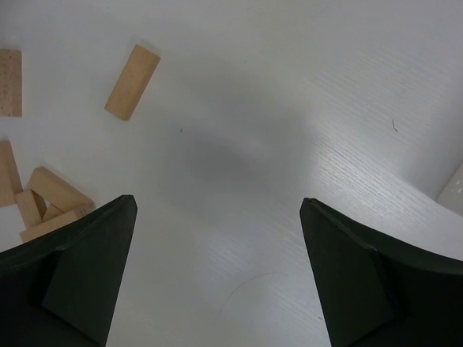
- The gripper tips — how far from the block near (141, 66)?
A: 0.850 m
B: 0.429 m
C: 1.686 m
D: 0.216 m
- D
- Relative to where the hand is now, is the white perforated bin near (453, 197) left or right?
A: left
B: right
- B
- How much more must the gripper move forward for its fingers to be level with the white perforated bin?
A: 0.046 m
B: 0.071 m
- B
